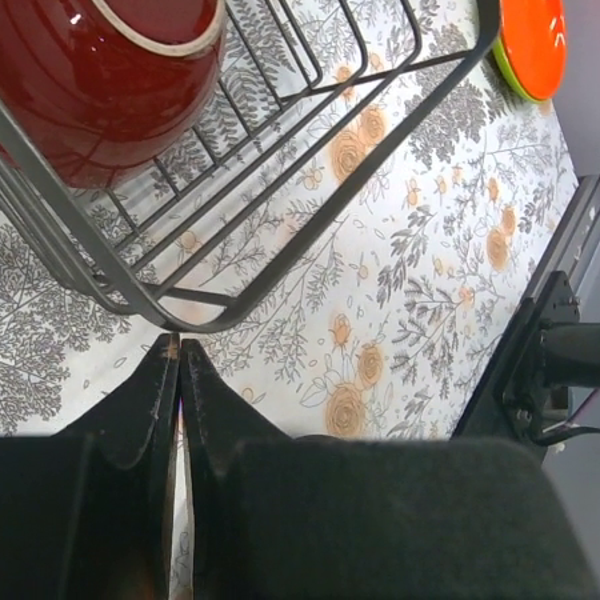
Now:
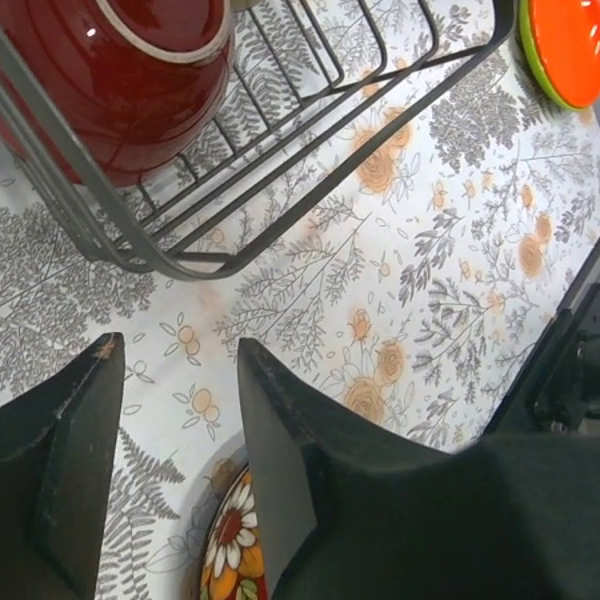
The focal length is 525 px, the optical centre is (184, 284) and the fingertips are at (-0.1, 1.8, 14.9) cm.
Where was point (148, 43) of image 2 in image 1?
[138, 32]
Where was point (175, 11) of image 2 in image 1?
out of view
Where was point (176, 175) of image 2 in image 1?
[153, 186]
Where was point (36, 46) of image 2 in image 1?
[13, 37]
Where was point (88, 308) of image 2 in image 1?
[65, 336]
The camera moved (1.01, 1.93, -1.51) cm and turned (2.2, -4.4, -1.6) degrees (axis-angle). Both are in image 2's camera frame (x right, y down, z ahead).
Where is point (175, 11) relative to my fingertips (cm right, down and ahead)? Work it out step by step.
Match in image 1: out of view, so can't triangulate
Depth by eye ≈ 18.2 cm
Right of the camera = (x - centre x) · depth / focal length = (175 - 184) · 18.2 / 525 = -0.3 cm
Down from the camera = (y - centre y) · depth / focal length = (11 - 284) · 18.2 / 525 = -9.5 cm
From the fingertips = (right, down, depth) - fingertips = (-0.3, -9.5, 18.2) - (-0.1, 1.8, 14.9) = (-0.2, -11.3, 3.3) cm
Would the fingertips close on that exact spot? no
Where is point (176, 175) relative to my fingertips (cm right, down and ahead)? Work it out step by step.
Match in image 1: (153, 186)
Lens distortion: small
With the camera's turn undone = (153, 186) rotated by (-2.2, 4.4, 1.6) degrees = (196, 207)
Shift in y = 207 - 175 = 32 px
Pixels from centre = 207 - 284 = -77 px
Depth = (focal length · move down - pixels from centre · move ahead) / shift = (525 · 1.93 - (-77) · (-1.51)) / 32 = (1013.25 - 116.27) / 32 = 896.98 / 32 = 28.0 cm
Right of the camera = (x - centre x) · depth / focal length = (176 - 184) · 28.0 / 525 = -0.4 cm
Down from the camera = (y - centre y) · depth / focal length = (175 - 284) · 28.0 / 525 = -5.8 cm
From the fingertips = (right, down, depth) - fingertips = (-0.4, -5.8, 28.0) - (-0.1, 1.8, 14.9) = (-0.3, -7.6, 13.1) cm
Would the fingertips close on that exact spot? no
